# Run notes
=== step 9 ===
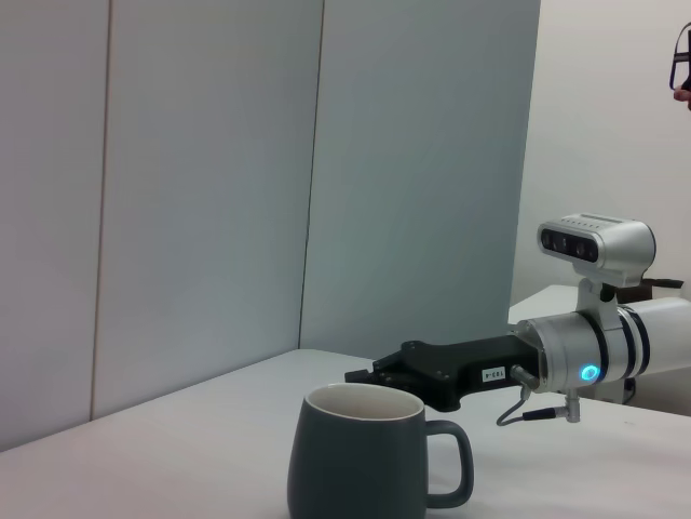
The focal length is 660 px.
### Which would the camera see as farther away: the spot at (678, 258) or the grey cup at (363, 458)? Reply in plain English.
The spot at (678, 258) is more distant.

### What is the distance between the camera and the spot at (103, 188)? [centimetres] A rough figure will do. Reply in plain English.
It's 59 centimeters away.

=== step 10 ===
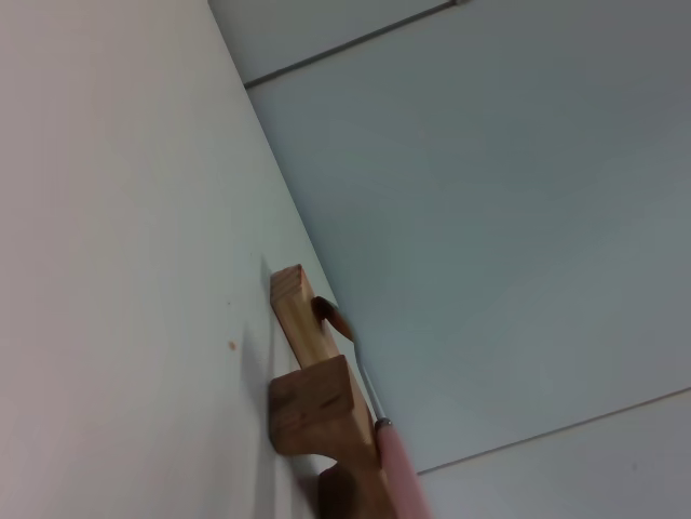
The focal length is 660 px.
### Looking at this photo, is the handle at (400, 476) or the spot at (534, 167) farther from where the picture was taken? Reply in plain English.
That's the spot at (534, 167).

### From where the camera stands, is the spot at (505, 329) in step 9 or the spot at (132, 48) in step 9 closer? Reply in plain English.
The spot at (132, 48) in step 9 is closest.

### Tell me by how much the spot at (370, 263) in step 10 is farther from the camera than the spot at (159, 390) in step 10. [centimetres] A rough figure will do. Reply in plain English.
My estimate is 40 centimeters.

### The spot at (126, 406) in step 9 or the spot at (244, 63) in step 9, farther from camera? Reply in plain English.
The spot at (244, 63) in step 9 is more distant.

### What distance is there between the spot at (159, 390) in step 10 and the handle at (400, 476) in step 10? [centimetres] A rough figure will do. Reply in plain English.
It comes to 9 centimeters.

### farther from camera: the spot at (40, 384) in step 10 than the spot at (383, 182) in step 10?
no

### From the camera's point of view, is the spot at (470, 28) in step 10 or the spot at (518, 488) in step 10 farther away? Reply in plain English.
the spot at (518, 488) in step 10

